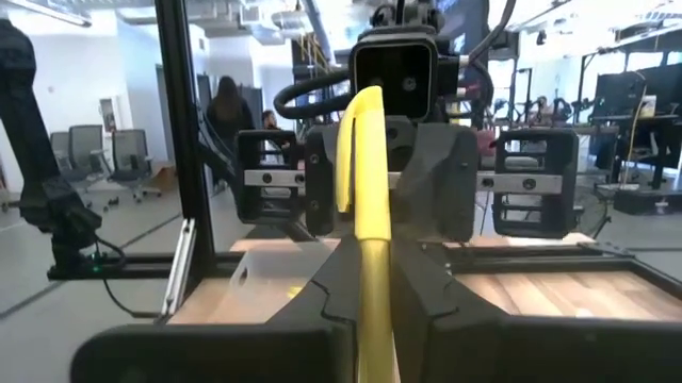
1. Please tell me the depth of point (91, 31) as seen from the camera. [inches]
174.4 in
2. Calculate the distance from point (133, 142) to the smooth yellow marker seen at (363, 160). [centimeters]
507.5 cm
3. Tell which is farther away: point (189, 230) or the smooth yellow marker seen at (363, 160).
point (189, 230)
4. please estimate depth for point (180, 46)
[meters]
0.509 m
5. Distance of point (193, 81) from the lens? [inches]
20.9 in
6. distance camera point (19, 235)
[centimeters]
335.5 cm
